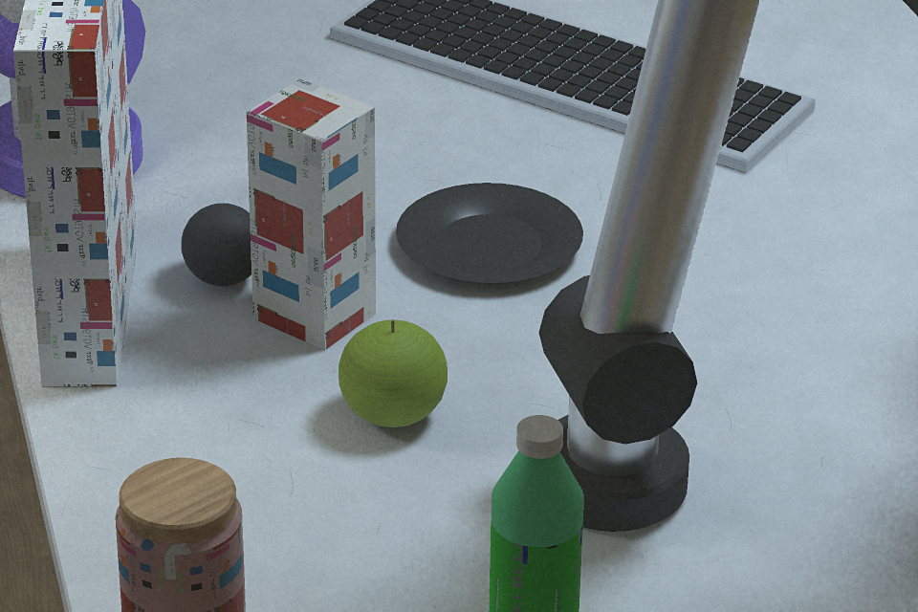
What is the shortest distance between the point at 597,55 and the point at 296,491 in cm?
67.9

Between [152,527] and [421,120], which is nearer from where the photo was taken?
[152,527]

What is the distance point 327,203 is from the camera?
86.26 inches

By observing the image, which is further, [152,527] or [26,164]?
[26,164]

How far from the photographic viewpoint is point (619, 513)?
2.06m

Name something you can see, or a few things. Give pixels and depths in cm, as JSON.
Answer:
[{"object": "keyboard", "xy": [553, 66], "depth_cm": 261.3}, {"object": "box", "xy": [312, 212], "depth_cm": 219.7}]

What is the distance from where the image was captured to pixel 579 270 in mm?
2362

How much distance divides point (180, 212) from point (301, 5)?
0.38 meters

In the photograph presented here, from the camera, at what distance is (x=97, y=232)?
7.019ft

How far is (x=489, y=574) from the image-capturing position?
6.676ft

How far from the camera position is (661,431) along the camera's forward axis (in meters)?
2.04

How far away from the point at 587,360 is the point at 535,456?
161 millimetres

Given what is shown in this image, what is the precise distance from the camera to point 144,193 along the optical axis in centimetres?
245.2

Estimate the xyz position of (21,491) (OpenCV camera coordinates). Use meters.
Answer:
(-0.544, 0.231, 3.606)

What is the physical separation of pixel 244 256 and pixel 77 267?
0.601 feet

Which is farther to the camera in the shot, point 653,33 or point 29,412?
point 29,412

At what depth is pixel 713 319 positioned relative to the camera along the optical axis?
2304 mm

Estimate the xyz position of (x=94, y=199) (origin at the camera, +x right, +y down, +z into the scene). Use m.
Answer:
(-0.267, -0.078, 2.123)
